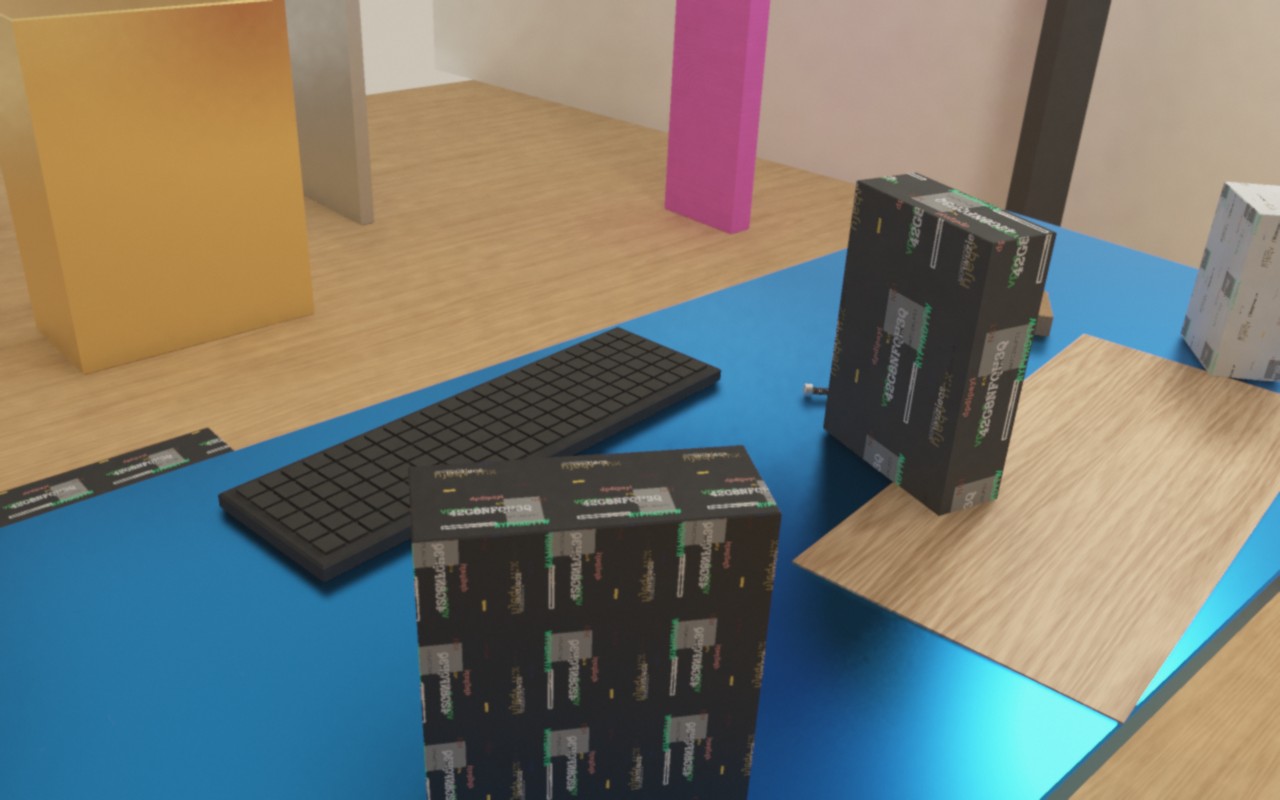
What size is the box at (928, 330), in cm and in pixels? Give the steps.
True size ~ 23.0 cm
Endpoints: (894, 482), (960, 191)
Size in pixels = sqrt((960 - 894)**2 + (482 - 191)**2) = 298 px
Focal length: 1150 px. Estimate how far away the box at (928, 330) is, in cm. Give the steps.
Distance from the camera = focal length * true size / size in pixels = 1150 * 23.0 / 298 = 88.8 cm
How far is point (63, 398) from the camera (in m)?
2.70
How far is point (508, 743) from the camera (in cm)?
53.5
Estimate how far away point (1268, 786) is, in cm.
178.2
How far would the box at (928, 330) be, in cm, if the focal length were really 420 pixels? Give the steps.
Distance from the camera = focal length * true size / size in pixels = 420 * 23.0 / 298 = 32.4 cm
